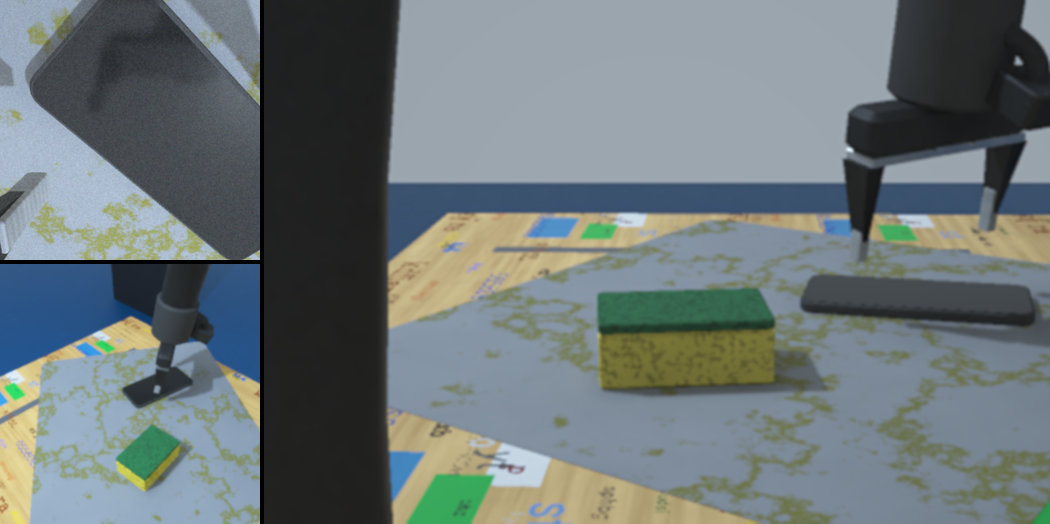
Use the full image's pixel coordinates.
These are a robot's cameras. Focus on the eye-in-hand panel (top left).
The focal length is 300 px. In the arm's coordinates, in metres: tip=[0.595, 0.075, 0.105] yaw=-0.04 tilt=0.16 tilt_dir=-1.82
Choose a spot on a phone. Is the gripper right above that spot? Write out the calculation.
Phone: pixel (178, 123)
Spot straight below the gripper: (196, 136)
Error right in the picture ≈ -0.008 m
Error up in the picture ≈ 0.008 m
Picture right, in the arm's axes = (cos(yaw), sin(yaw)) = (cos(-0.04), sin(-0.04)) = (0.999, -0.040)
Picture up, in the arm's axes = (-sin(yaw), cos(yaw)) = (0.040, 0.999)
Move = error right × picture right + error up × picture up = -0.008 × (0.999, -0.040) + 0.008 × (0.040, 0.999) = (-0.008, 0.008) m
Target = tip + move = (0.595, 0.075) + (-0.008, 0.008) = (0.587, 0.083) m
Length of the move = √((-0.008)² + 0.008²) = 0.011 m
Lined up (within 0.02 m)? 0.011 < 0.02, so yes
